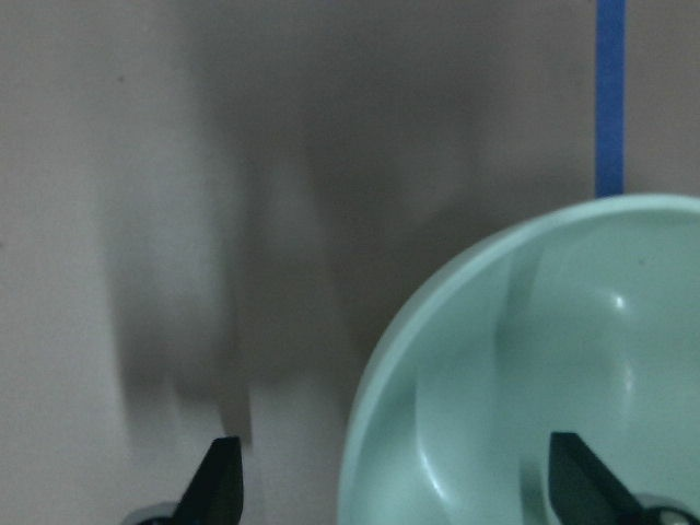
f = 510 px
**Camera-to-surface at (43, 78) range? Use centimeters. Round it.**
14 cm

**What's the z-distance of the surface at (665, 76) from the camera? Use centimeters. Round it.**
16 cm

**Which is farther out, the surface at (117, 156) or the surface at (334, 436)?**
the surface at (334, 436)

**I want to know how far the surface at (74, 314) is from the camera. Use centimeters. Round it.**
15 cm

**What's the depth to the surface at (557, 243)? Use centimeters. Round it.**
15 cm

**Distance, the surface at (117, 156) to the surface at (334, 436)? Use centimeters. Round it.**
11 cm

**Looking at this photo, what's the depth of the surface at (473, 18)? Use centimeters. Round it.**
15 cm

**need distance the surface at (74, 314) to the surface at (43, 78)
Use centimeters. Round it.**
7 cm

